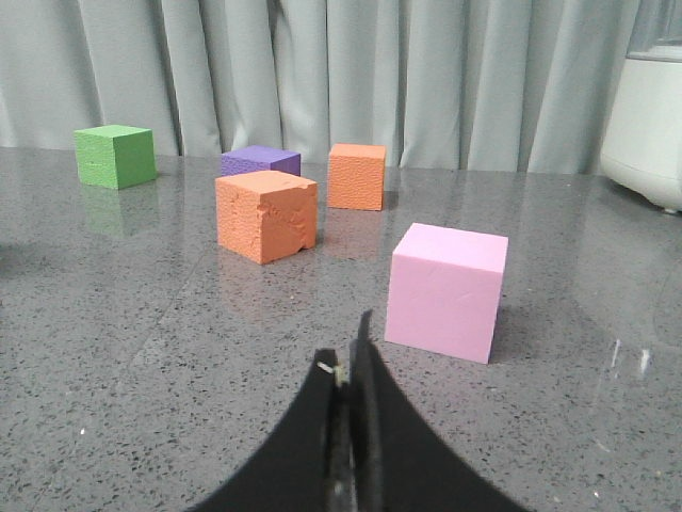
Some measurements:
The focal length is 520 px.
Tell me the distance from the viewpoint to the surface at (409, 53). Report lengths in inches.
28.3 in

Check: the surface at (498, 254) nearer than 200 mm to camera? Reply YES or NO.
NO

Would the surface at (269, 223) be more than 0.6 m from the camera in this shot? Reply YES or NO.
NO

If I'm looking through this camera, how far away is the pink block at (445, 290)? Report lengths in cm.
29.9 cm

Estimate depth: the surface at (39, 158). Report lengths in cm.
72.3 cm

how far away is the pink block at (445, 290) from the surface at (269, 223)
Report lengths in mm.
171 mm

